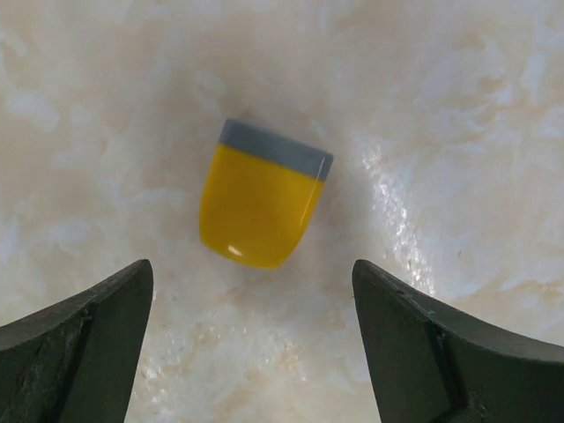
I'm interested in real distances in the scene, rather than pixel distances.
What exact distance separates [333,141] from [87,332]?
0.116 m

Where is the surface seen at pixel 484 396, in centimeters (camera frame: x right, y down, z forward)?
(3.4, 3.1, 6.4)

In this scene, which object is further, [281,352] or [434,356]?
[281,352]

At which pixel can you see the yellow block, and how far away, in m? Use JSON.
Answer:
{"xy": [262, 198], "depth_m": 0.144}

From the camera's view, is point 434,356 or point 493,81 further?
point 493,81

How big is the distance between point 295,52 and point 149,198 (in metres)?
0.089

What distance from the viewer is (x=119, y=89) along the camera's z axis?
16.1 centimetres

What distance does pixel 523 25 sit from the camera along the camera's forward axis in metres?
0.152

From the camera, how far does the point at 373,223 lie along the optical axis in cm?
16.6

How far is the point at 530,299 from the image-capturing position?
16.9cm

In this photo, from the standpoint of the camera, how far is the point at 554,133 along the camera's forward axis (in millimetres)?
158

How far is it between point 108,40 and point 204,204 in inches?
3.28

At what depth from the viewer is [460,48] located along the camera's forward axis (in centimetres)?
15.4

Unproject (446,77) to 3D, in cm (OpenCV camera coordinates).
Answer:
(6.6, -5.4, 15.6)

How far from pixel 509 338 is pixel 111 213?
6.13 inches

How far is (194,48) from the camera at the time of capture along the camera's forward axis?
15.7 centimetres

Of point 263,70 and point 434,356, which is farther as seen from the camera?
point 263,70

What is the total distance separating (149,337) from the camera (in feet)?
0.585
